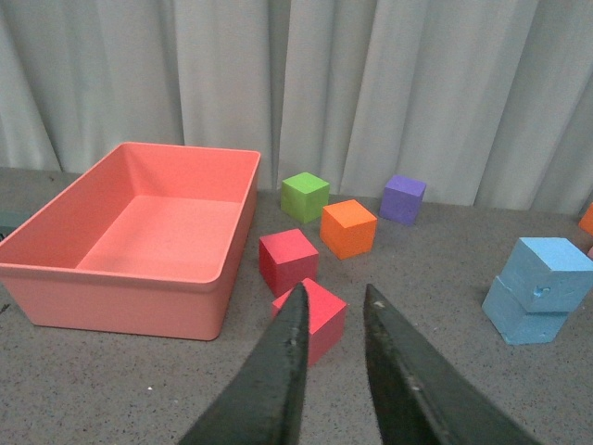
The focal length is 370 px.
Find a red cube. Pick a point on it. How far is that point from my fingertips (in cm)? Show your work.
Where the fingertips would meet: at (333, 295), depth ~ 10.2 cm
Red cube: at (289, 259), depth ~ 45.9 cm
Ahead = object depth - fingertip depth = 45.9 - 10.2 = 35.7 cm
Right of the fingertips ~ -1.8 cm
Down from the fingertips ~ 2.0 cm
Distance = sqrt(ahead**2 + right**2 + down**2) = sqrt(35.7**2 + (-1.8)**2 + 2.0**2) = 35.8 cm
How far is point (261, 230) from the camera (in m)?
0.62
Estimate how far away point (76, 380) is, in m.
0.37
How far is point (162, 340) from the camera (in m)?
0.42
